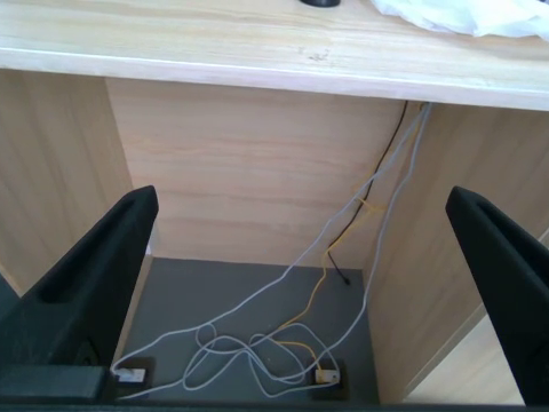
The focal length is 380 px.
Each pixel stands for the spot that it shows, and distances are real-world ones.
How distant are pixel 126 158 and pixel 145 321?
513 millimetres

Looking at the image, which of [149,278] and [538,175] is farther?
[149,278]

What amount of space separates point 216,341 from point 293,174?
1.850 ft

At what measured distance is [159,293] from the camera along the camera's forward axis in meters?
1.279

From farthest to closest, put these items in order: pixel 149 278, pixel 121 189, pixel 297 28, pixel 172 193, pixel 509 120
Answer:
pixel 149 278
pixel 172 193
pixel 121 189
pixel 509 120
pixel 297 28

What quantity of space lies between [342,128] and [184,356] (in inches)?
31.47

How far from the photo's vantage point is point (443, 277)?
2.563ft

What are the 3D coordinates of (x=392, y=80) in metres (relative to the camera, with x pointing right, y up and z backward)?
(0.099, 0.105, -0.322)

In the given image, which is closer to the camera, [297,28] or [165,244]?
[297,28]

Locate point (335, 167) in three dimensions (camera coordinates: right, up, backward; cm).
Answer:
(16.9, 10.5, -105.6)

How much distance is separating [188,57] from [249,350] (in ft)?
3.314

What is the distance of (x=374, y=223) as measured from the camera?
3.922ft

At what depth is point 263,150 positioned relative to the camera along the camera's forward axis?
40.36 inches

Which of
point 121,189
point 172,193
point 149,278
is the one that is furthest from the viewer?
point 149,278

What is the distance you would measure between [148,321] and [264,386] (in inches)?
16.33

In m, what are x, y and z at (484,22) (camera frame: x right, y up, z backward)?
(0.211, 0.184, -0.387)

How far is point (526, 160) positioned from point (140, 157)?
89.1 centimetres

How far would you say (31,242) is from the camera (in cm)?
66.1

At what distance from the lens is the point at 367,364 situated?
1.163 m

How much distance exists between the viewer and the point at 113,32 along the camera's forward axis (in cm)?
36.0

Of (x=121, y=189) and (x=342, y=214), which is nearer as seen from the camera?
(x=121, y=189)

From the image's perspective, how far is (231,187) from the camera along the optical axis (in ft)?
3.691

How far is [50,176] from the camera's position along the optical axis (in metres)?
0.715
